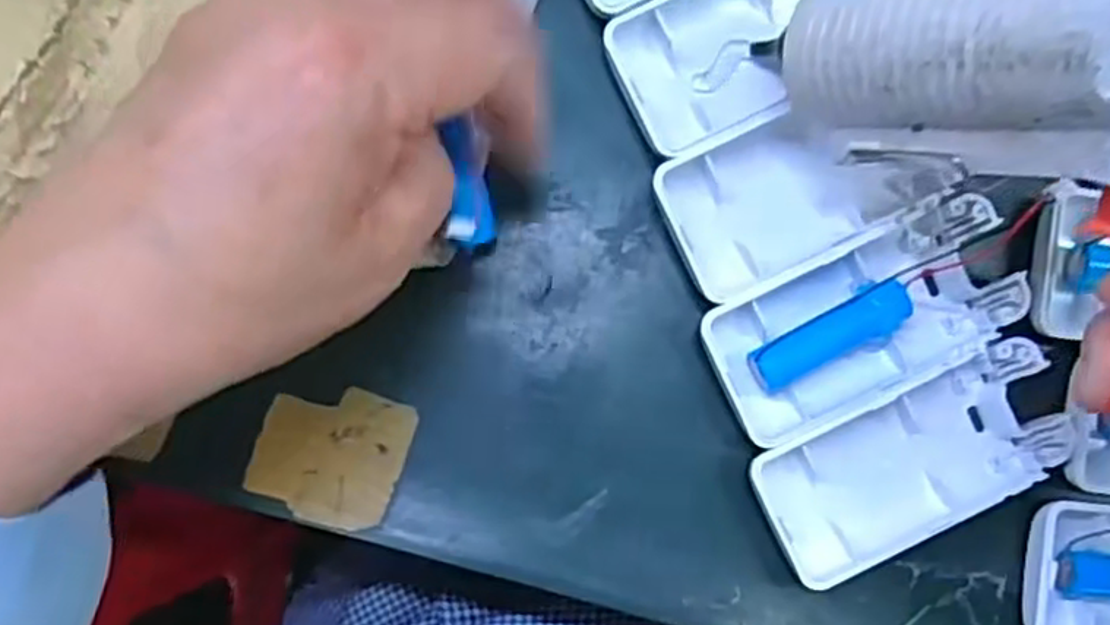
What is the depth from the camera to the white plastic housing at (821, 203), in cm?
27.8
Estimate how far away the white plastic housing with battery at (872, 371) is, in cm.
27.9
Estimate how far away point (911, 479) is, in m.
0.274
